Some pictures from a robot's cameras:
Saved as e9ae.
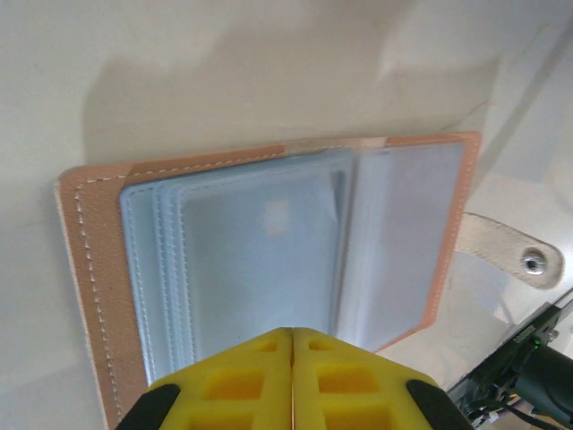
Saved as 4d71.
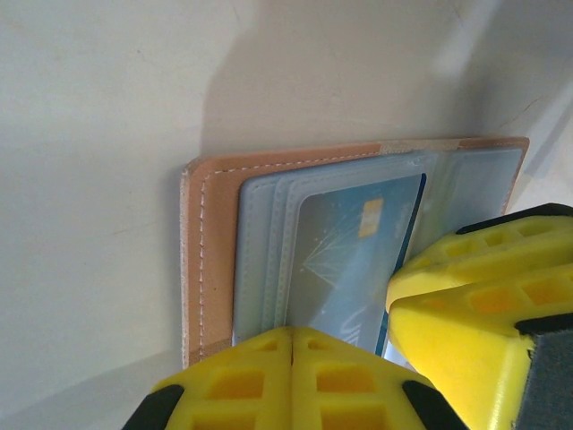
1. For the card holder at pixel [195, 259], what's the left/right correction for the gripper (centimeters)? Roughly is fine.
Left: 2 centimeters.
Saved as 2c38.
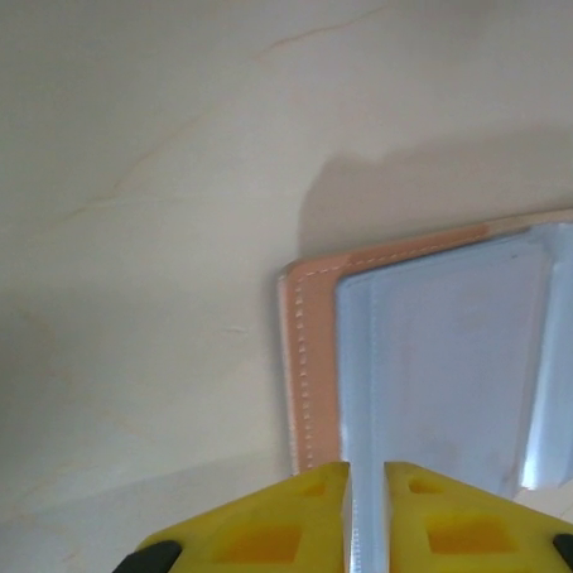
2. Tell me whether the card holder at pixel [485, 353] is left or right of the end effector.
Right.
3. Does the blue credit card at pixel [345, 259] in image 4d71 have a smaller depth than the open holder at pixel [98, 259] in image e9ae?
Nope.
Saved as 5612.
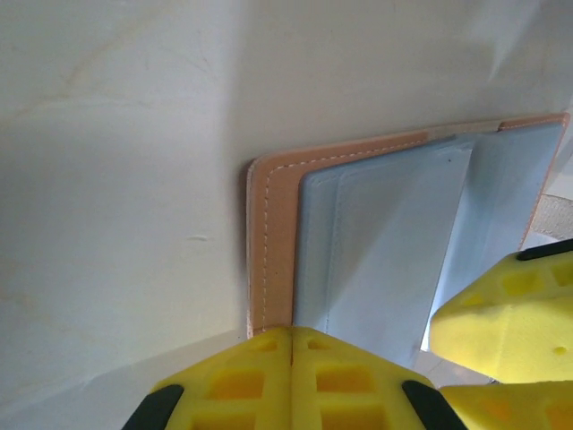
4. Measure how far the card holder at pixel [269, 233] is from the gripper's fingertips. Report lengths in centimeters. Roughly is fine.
Approx. 3 centimeters.
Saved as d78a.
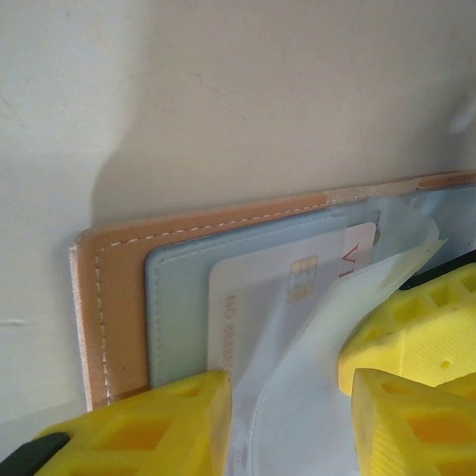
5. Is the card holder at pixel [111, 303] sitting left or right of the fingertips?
Left.
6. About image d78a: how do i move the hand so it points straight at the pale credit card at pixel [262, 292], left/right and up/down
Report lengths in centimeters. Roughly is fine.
Left: 1 centimeter, then up: 2 centimeters.
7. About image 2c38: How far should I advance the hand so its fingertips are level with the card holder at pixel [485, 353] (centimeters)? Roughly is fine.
Approx. 5 centimeters.
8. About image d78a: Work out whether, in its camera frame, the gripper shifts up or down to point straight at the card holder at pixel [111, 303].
Up.
